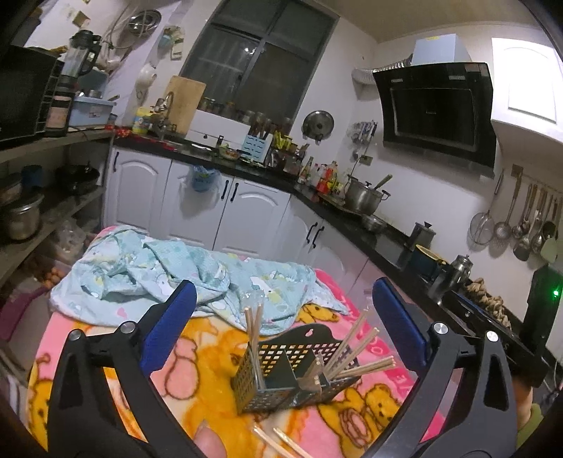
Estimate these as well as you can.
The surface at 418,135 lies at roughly 42.6 inches from the camera.
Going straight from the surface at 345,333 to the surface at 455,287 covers 22.5 inches.
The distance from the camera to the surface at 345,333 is 20.1 inches.
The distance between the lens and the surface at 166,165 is 45.0 inches.
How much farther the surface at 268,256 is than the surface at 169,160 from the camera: 19.1 inches.
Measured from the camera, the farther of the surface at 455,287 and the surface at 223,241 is the surface at 223,241.
